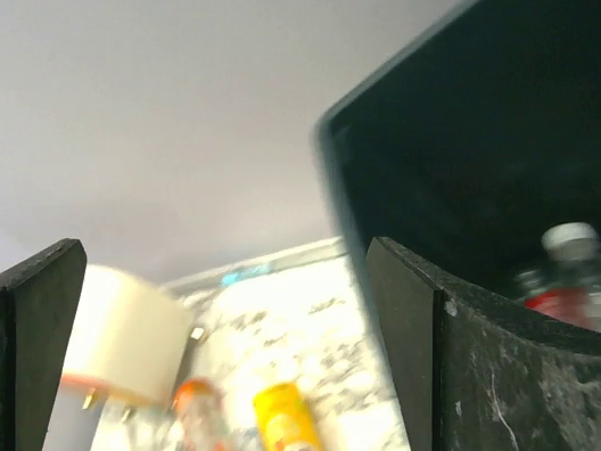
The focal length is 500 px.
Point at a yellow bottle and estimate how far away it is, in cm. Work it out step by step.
Location: (283, 417)
Edge pixels: (261, 432), (309, 415)
Size in the image = √((309 − 261)² + (432 − 415)²) = 51 px
Physical size ≈ 6.4 cm
Distance = focal length × physical size / size in the image = 500 × 6.4 / 51 = 62.7 cm
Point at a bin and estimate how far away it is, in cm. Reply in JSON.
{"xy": [538, 121], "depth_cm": 39.3}
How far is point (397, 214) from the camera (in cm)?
38.2
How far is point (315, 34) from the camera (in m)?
0.49
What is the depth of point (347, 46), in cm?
49.6
